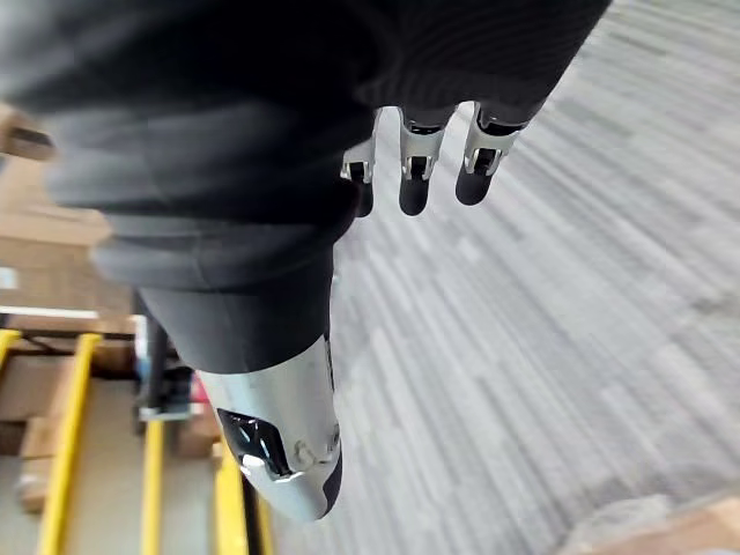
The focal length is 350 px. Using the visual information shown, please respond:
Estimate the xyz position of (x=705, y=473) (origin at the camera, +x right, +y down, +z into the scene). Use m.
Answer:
(0.479, 0.258, 0.470)

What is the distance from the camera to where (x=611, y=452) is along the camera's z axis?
22.64 inches

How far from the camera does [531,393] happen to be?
699 millimetres

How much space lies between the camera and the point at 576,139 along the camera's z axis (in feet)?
2.217

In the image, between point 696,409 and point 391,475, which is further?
point 391,475

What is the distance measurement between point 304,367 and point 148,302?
3.3cm

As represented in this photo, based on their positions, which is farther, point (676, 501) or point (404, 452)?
point (404, 452)

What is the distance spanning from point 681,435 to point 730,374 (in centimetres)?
11.1

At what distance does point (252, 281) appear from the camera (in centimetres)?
5.9

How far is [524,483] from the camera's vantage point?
0.696 meters

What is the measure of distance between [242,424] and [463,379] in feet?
2.757

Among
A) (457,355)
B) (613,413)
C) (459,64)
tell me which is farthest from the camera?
(457,355)

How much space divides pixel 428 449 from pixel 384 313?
0.414 metres

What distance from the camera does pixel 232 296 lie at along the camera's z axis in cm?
6.1

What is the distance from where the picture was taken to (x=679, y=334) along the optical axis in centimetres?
51.8

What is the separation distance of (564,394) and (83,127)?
2.501 ft

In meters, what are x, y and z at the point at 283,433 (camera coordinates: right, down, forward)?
(-0.018, 0.033, 0.080)

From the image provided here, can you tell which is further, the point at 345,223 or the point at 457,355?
the point at 457,355

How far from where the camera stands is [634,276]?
57.4 cm

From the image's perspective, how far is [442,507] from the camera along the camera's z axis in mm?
875

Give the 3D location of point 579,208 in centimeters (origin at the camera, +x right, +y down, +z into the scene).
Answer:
(41.2, -15.1, 65.7)

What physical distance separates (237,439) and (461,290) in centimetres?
83.4

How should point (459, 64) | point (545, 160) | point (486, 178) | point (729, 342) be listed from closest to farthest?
1. point (459, 64)
2. point (486, 178)
3. point (729, 342)
4. point (545, 160)
